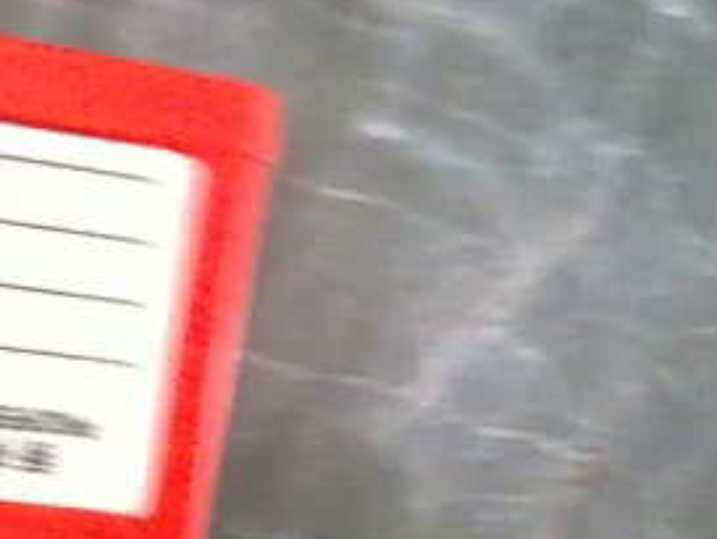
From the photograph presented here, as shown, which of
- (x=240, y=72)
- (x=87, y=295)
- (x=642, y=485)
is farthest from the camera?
(x=642, y=485)

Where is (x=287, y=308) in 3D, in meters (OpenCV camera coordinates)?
(-0.007, 0.004, 0.109)

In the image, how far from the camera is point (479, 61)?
11.5cm

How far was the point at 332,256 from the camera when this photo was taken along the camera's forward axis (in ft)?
0.362

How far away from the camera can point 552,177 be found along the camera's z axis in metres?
0.119

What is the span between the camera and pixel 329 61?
0.109m

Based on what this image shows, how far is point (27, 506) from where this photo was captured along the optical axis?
0.264ft

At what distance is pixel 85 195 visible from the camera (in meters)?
0.082

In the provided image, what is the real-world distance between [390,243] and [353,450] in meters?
0.022

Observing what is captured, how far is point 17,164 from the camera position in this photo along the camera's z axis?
0.080 metres

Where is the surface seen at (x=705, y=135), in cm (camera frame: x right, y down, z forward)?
(3.7, -1.4, 12.6)

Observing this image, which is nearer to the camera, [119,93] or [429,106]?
[119,93]

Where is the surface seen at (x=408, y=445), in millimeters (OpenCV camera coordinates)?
(5, 19, 115)

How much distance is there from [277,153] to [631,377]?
4.9 centimetres

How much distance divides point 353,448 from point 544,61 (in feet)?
0.149

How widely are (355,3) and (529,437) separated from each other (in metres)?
0.051

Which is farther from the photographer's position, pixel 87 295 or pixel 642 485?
pixel 642 485

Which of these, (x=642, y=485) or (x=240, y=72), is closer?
(x=240, y=72)

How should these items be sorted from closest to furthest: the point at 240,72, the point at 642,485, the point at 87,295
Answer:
the point at 87,295, the point at 240,72, the point at 642,485

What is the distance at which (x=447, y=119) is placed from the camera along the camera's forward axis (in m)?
0.114

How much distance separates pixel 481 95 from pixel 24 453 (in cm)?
6.2

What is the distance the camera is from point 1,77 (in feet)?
0.262
